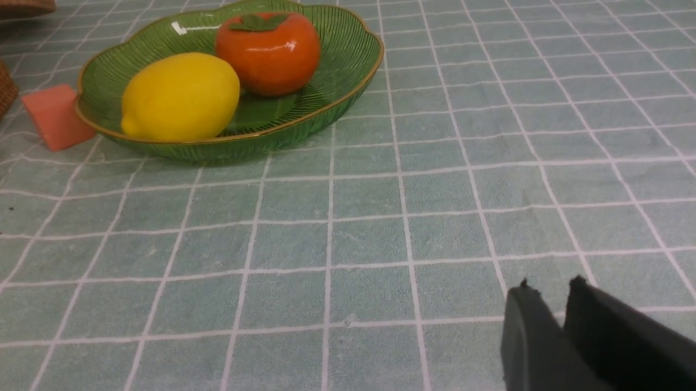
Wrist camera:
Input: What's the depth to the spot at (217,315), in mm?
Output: 266 mm
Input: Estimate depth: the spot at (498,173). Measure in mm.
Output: 337 mm
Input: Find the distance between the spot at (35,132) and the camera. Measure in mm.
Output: 421 mm
